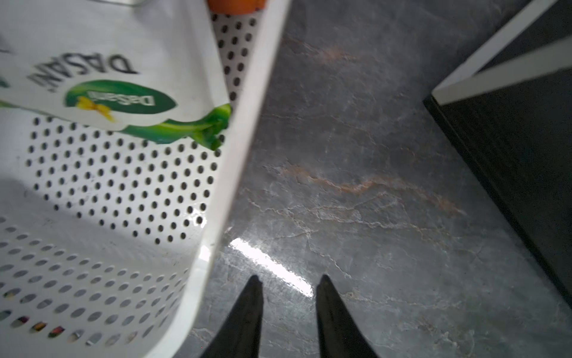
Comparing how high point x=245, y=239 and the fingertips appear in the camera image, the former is higher.
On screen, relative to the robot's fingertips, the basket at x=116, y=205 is higher.
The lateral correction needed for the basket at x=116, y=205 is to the left.
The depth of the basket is 7.2 in.
